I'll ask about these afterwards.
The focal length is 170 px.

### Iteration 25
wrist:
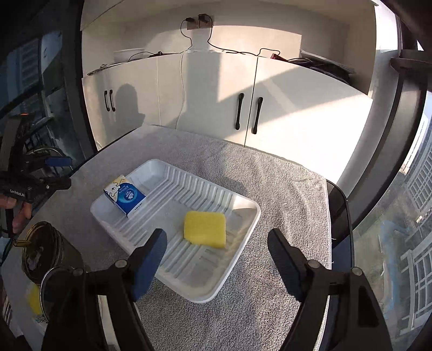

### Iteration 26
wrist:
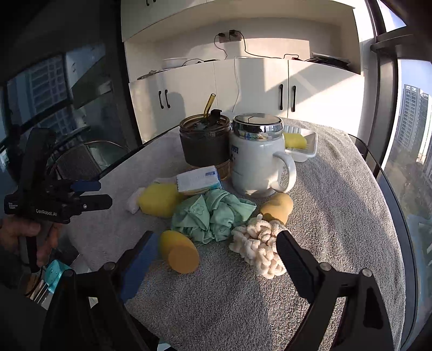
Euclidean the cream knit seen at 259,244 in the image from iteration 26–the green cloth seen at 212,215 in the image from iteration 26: 6.6 cm
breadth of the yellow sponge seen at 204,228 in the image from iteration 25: 6.6 cm
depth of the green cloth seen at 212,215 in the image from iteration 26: 19.6 cm
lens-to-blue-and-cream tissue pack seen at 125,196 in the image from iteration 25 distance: 27.4 cm
